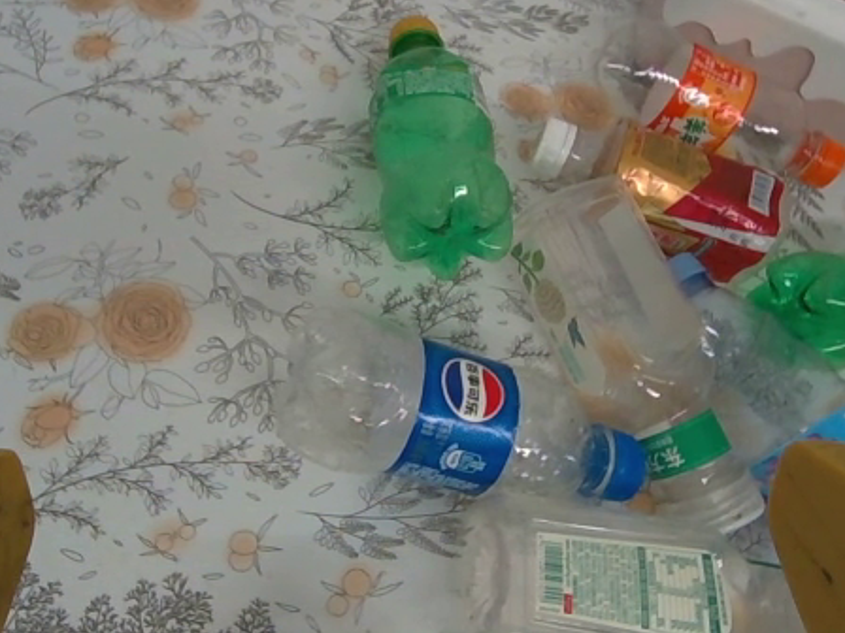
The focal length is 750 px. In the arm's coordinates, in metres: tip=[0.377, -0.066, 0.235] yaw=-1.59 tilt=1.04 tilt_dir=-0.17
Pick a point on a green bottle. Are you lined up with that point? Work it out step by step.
Green bottle: at (449, 198)
Spot straight below the gripper: (255, 623)
Error right in the image ≈ 0.065 m
Error up in the image ≈ 0.161 m
Image right, in the arm's axes = (cos(yaw), sin(yaw)) = (cos(-1.59), sin(-1.59)) = (-0.019, -1.000)
Image up, in the arm's axes = (-sin(yaw), cos(yaw)) = (1.000, -0.019)
Move = error right × image right + error up × image up = 0.065 × (-0.019, -1.000) + 0.161 × (1.000, -0.019) = (0.160, -0.068) m
New position = tip + move = (0.377, -0.066) + (0.160, -0.068) = (0.537, -0.134) m
Length of the move = √(0.160² + (-0.068)²) = 0.174 m
Lined up (within 0.02 m)? 0.174 ≥ 0.02, so no
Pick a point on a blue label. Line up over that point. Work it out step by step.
Blue label: at (461, 441)
Spot straight below the gripper: (255, 623)
Error right in the image ≈ 0.067 m
Error up in the image ≈ 0.057 m
Image right, in the arm's axes = (cos(yaw), sin(yaw)) = (cos(-1.59), sin(-1.59)) = (-0.019, -1.000)
Image up, in the arm's axes = (-sin(yaw), cos(yaw)) = (1.000, -0.019)
Move = error right × image right + error up × image up = 0.067 × (-0.019, -1.000) + 0.057 × (1.000, -0.019) = (0.056, -0.068) m
New position = tip + move = (0.377, -0.066) + (0.056, -0.068) = (0.433, -0.134) m
Length of the move = √(0.056² + (-0.068)²) = 0.088 m
Lined up before the move (within 0.02 m)? 0.088 ≥ 0.02, so no
